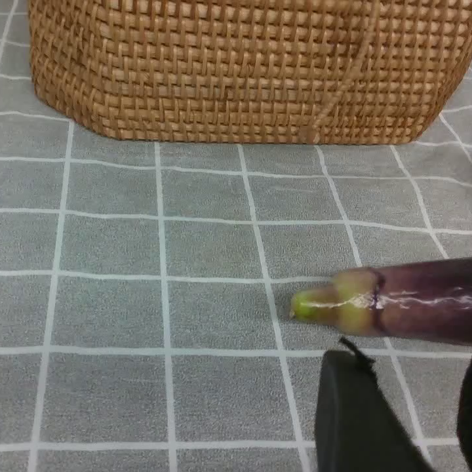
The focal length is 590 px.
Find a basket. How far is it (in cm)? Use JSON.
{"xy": [214, 71], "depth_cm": 30.7}
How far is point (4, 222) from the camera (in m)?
0.273
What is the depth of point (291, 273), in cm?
27.6
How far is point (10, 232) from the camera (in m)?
0.270
